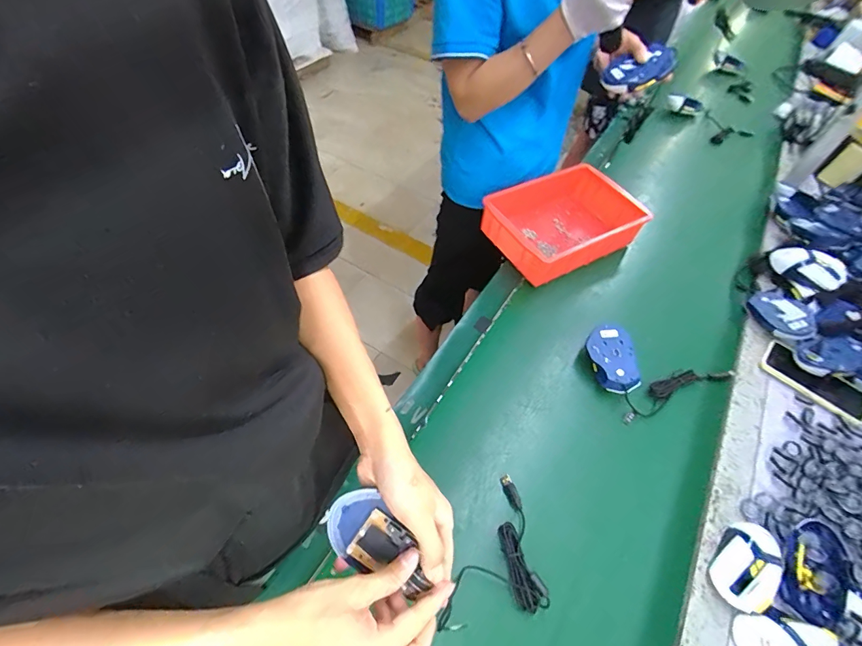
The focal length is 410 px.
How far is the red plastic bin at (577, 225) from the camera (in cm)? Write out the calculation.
Endpoints: (497, 248), (626, 190)
Real size ~ 29.5 cm
Size in pixels = sqrt((626 - 497)**2 + (248 - 190)**2) = 141 px
Depth = focal length * real size / size in pixels = 410 * 29.5 / 141 = 85.8 cm
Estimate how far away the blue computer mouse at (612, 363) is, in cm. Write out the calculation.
Endpoints: (600, 325), (625, 394)
Real size ~ 12.3 cm
Size in pixels = sqrt((625 - 600)**2 + (394 - 325)**2) = 73 px
Depth = focal length * real size / size in pixels = 410 * 12.3 / 73 = 69.1 cm
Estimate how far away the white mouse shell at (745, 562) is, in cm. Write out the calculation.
Endpoints: (747, 522), (747, 613)
Real size ~ 11.7 cm
Size in pixels = 613 - 522 = 91 px
Depth = focal length * real size / size in pixels = 410 * 11.7 / 91 = 52.7 cm
